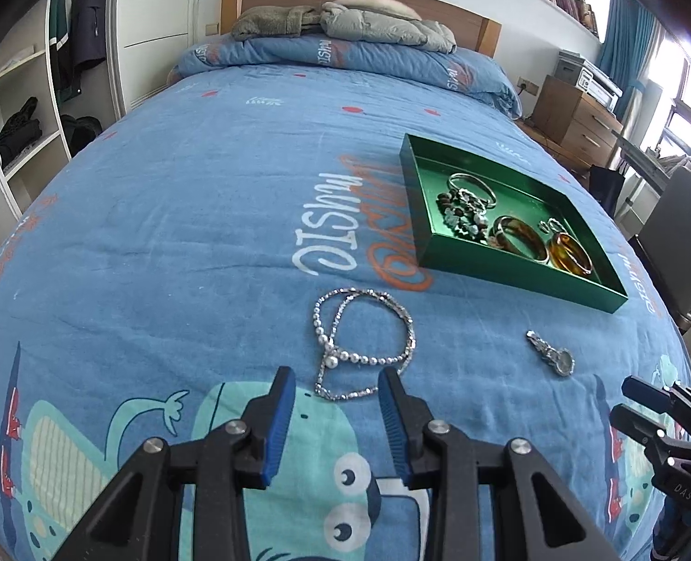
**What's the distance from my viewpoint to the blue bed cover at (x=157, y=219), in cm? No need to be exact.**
Estimated at 23 centimetres.

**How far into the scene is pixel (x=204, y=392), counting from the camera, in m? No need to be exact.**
It's roughly 0.14 metres from the lens.

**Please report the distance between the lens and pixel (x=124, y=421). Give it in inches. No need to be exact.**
5 inches or so.

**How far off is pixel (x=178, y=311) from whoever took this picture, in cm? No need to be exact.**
Approximately 17 centimetres.

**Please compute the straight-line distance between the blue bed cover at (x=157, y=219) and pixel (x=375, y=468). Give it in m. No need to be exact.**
0.28 metres or so.

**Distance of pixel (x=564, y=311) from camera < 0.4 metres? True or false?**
true

